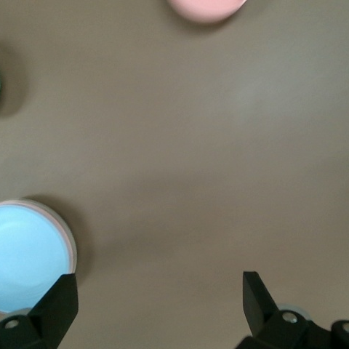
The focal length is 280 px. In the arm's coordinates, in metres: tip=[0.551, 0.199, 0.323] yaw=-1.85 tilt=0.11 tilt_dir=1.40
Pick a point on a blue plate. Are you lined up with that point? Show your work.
Blue plate: pixel (14, 256)
Going straight down, the gripper lands at: (191, 185)
Offset right in the image ≈ -0.313 m
Offset up in the image ≈ -0.124 m
Image right, in the arm's axes = (cos(yaw), sin(yaw)) = (cos(-1.85), sin(-1.85)) = (-0.276, -0.961)
Image up, in the arm's axes = (-sin(yaw), cos(yaw)) = (0.961, -0.276)
Move = offset right × image right + offset up × image up = -0.313 × (-0.276, -0.961) + (-0.124) × (0.961, -0.276) = (-0.033, 0.335) m
Target = tip + move = (0.551, 0.199) + (-0.033, 0.335) = (0.518, 0.534) m
Distance to move = √((-0.033)² + 0.335²) = 0.337 m
Lined up (within 0.02 m)? 0.337 ≥ 0.02, so no
